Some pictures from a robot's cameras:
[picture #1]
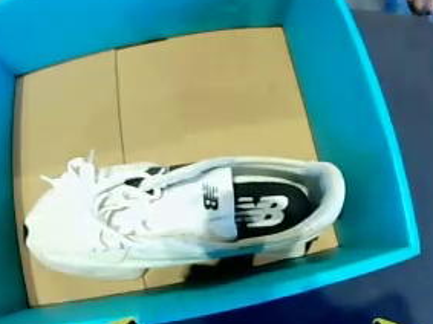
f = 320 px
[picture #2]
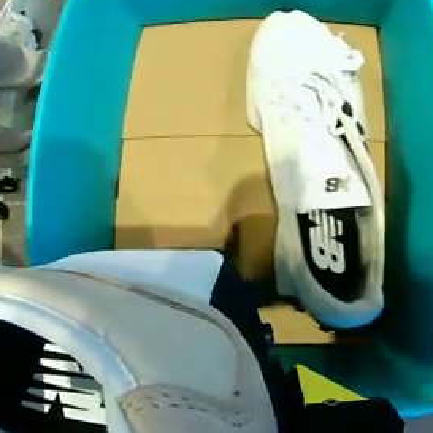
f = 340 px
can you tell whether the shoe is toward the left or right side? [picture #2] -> right
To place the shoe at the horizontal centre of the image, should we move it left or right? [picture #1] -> right
